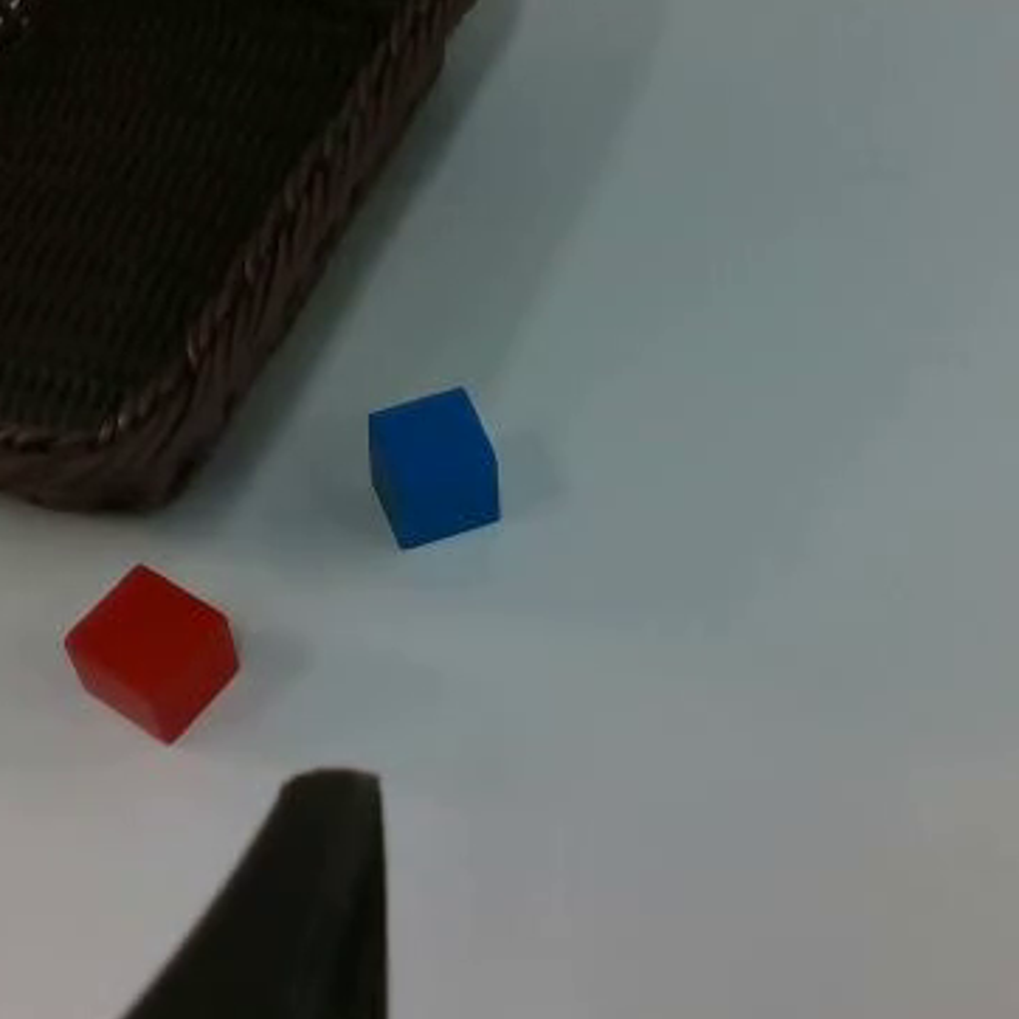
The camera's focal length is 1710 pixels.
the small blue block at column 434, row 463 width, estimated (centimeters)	3.7
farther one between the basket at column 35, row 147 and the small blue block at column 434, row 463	basket
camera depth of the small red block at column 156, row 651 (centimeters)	43.1
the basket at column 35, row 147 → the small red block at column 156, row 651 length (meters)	0.223
